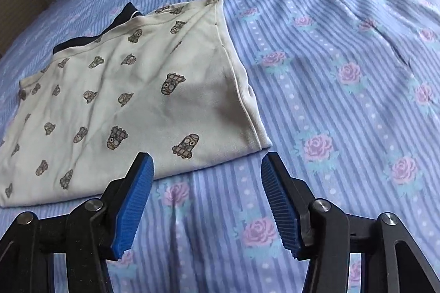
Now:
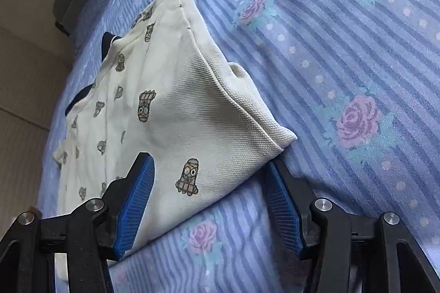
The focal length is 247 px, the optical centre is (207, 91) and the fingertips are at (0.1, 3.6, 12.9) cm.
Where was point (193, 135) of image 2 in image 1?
[202, 119]
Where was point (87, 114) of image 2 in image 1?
[80, 62]
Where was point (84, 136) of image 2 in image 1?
[71, 80]
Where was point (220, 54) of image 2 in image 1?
[245, 76]
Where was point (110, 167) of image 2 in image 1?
[97, 118]
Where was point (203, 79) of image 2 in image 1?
[228, 86]
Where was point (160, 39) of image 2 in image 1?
[194, 41]
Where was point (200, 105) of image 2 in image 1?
[217, 101]
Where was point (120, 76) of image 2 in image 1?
[132, 47]
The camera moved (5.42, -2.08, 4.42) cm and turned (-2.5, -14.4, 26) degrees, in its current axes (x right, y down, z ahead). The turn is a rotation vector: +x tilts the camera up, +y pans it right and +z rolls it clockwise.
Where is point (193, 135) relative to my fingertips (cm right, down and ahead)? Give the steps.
Same point in image 1: (202, 119)
Lens distortion: small
Without the rotation = (202, 119) rotated by (2.5, 14.4, -26) degrees = (274, 94)
Disparity in x = 274 − 193 = 81 px
Pixels from centre = 274 − 207 = 67 px
Depth = (focal length × move right − pixels from centre × move ahead) ÷ disparity = (247 × 5.42 − 67 × 4.42) ÷ 81 = (1338.74 − 296.14) ÷ 81 = 1042.6 ÷ 81 = 12.9 cm
Right of the camera = (x − centre x) × depth ÷ focal length = (193 − 207) × 12.9 ÷ 247 = -0.7 cm
Down from the camera = (y − centre y) × depth ÷ focal length = (135 − 91) × 12.9 ÷ 247 = 2.3 cm
Offset = (right, down, depth) − fingertips = (-0.7, 2.3, 12.9) − (0.1, 3.6, 12.9) = (-0.8, -1.3, 0.0) cm
If I closed now, would that point be between the fingertips? maybe
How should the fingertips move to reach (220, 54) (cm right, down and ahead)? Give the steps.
Same point in image 1: (245, 76)
Lens distortion: small
Without the rotation = (245, 76) rotated by (2.5, 14.4, -26) degrees = (297, 33)
Disparity in x = 297 − 220 = 77 px
Pixels from centre = 297 − 207 = 90 px
Depth = (focal length × move right − pixels from centre × move ahead) ÷ disparity = (247 × 5.42 − 90 × 4.42) ÷ 77 = (1338.74 − 397.8) ÷ 77 = 940.94 ÷ 77 = 12.2 cm
Right of the camera = (x − centre x) × depth ÷ focal length = (220 − 207) × 12.2 ÷ 247 = 0.6 cm
Down from the camera = (y − centre y) × depth ÷ focal length = (54 − 91) × 12.2 ÷ 247 = -1.8 cm
Offset = (right, down, depth) − fingertips = (0.6, -1.8, 12.2) − (0.1, 3.6, 12.9) = (0.5, -5.4, -0.7) cm
If I closed now, would that point be between the fingertips? no
